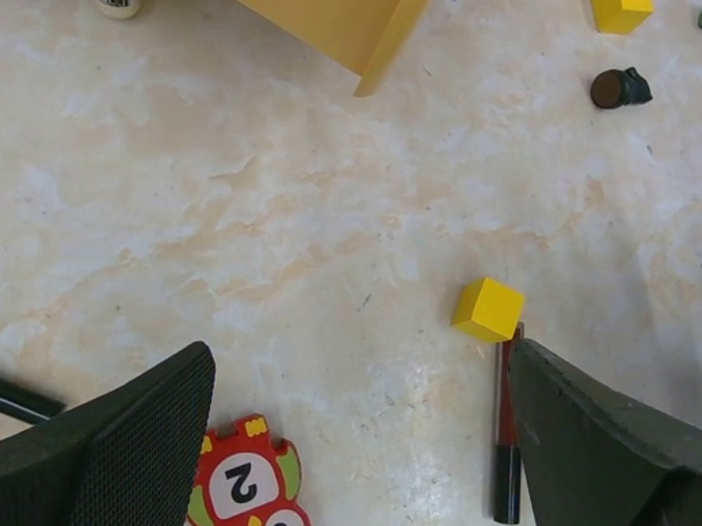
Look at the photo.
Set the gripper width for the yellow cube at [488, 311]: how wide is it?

3.3cm

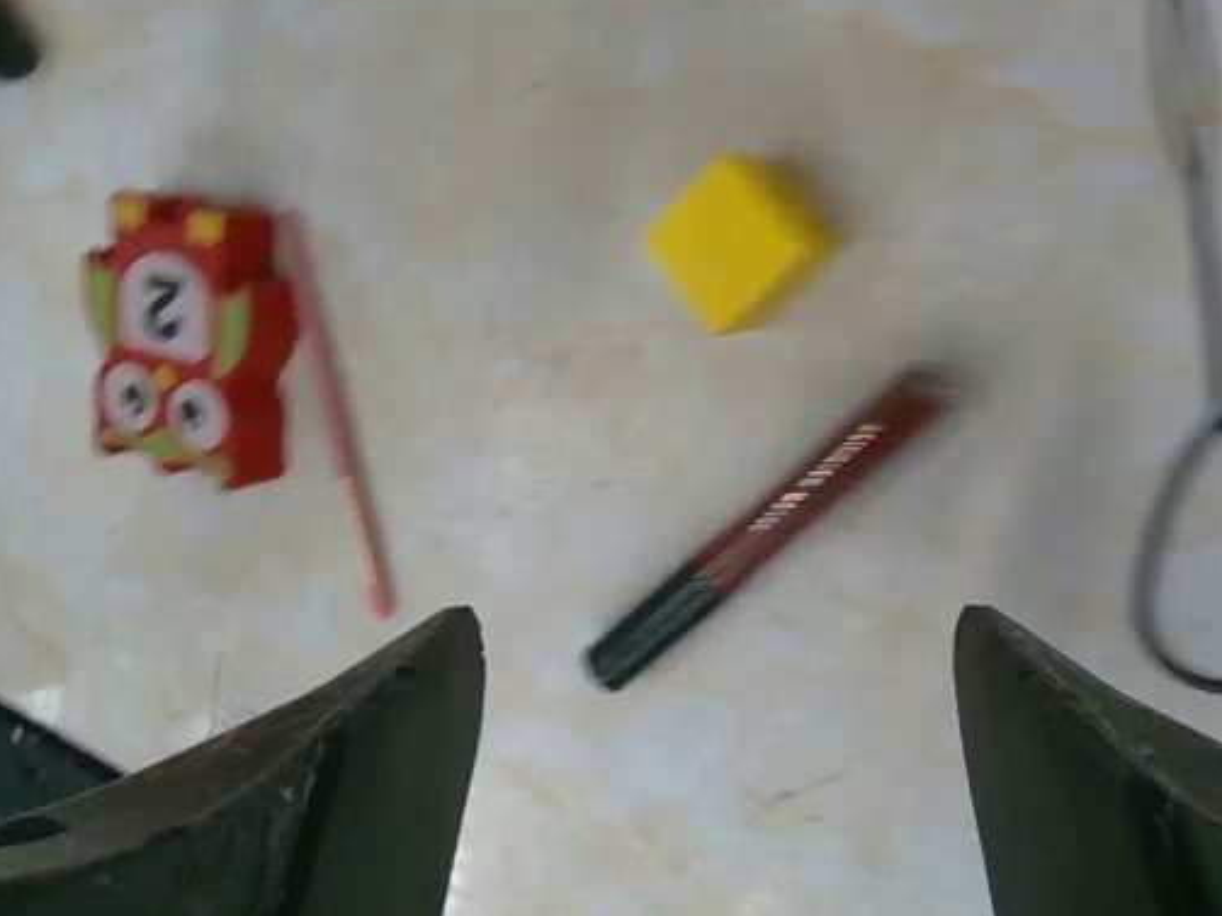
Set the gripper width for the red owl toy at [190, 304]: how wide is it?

5.3cm

